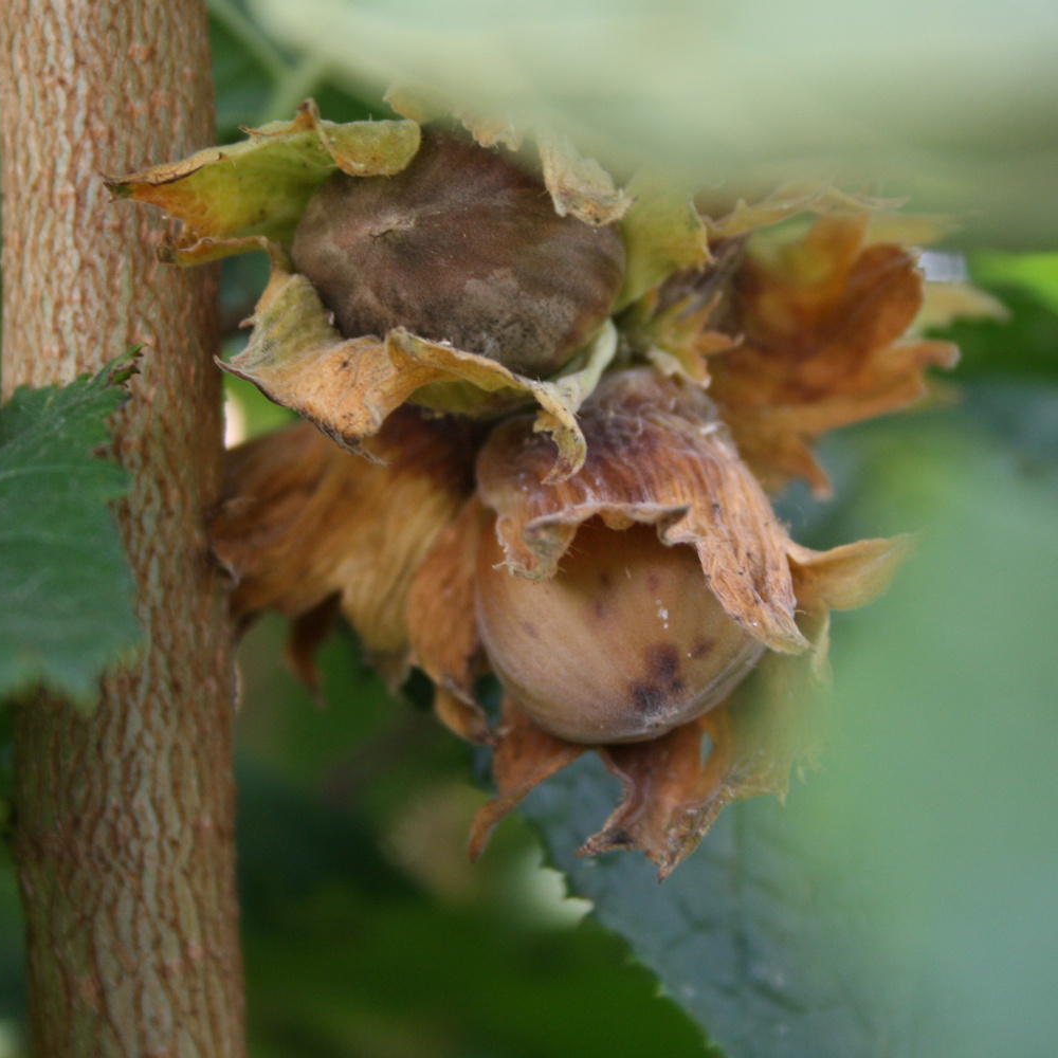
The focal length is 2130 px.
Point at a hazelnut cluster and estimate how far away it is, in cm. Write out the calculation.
Position in the image: (555, 441)
Endpoints: (226, 147), (823, 675)
Apparent size = sqrt((823 - 226)^2 + (675 - 147)^2) = 797 px
Actual size ≈ 4.7 cm
Distance = focal length * actual size / apparent size = 2130 * 4.7 / 797 = 12.6 cm
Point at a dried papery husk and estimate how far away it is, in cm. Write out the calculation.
Position in the image: (729, 729)
Endpoints: (475, 853), (908, 551)
Apparent size = sqrt((908 - 475)^2 + (853 - 551)^2) = 528 px
Actual size ≈ 3.2 cm
Distance = focal length * actual size / apparent size = 2130 * 3.2 / 528 = 12.9 cm
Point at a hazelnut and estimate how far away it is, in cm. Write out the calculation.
Position in the image: (458, 257)
Endpoints: (301, 219), (616, 291)
Apparent size = sqrt((616 - 301)^2 + (291 - 219)^2) = 323 px
Actual size ≈ 1.9 cm
Distance = focal length * actual size / apparent size = 2130 * 1.9 / 323 = 12.5 cm
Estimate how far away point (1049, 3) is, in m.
0.086
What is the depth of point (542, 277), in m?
0.124
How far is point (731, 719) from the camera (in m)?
0.131
